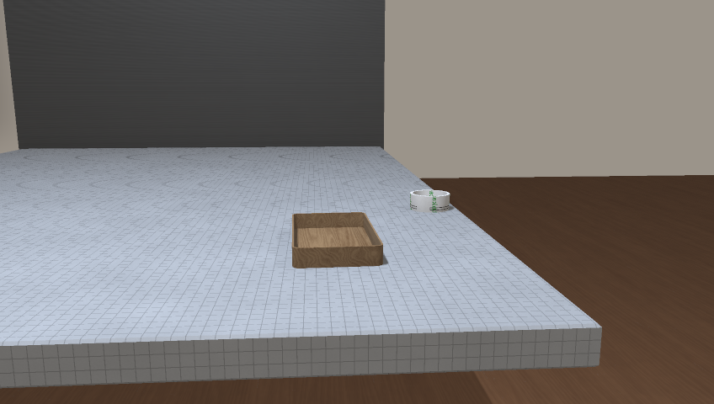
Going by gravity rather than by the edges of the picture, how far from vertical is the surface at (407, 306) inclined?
90°
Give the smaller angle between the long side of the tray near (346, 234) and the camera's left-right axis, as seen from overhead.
84°
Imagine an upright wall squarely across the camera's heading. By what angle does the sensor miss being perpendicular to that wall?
79°
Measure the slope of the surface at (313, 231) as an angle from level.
2°
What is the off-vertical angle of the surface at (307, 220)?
0°
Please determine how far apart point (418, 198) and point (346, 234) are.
6 inches
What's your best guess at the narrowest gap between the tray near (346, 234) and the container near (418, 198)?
4 inches
